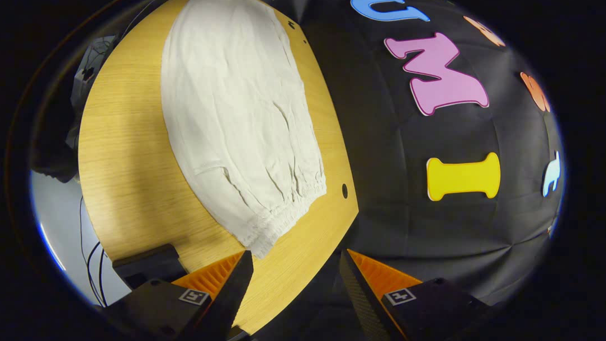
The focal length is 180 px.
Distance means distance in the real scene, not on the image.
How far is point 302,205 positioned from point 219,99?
10.05 inches

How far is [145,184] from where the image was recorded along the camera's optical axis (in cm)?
11.5

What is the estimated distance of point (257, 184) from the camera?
24.5 cm

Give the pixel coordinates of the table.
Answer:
(124, 154)

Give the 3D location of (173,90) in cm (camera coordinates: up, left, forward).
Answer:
(10.5, 14.5, 14.3)

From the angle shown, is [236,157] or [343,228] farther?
[343,228]

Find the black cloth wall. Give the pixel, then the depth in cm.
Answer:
(409,210), 58.2 cm

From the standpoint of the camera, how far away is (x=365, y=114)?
2.045 ft

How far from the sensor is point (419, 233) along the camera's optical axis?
0.557 meters

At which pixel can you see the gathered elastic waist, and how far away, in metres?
(283, 216), 0.284 metres

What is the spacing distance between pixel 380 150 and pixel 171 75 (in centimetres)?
65.6

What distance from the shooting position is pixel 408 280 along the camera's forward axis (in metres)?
0.073

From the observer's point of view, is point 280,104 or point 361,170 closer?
point 280,104

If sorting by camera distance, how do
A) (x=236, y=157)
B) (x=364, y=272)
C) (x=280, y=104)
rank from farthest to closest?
(x=280, y=104), (x=236, y=157), (x=364, y=272)

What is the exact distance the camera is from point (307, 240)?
13.70 inches

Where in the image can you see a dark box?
(149,261)

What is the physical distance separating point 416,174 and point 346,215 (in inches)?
11.93

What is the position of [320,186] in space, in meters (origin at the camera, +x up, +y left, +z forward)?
(-0.045, -0.041, 0.427)

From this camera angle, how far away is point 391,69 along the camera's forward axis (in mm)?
507

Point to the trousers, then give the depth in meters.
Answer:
(236, 98), 0.230 meters

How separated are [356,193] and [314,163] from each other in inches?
14.94

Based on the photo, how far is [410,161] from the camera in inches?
21.60
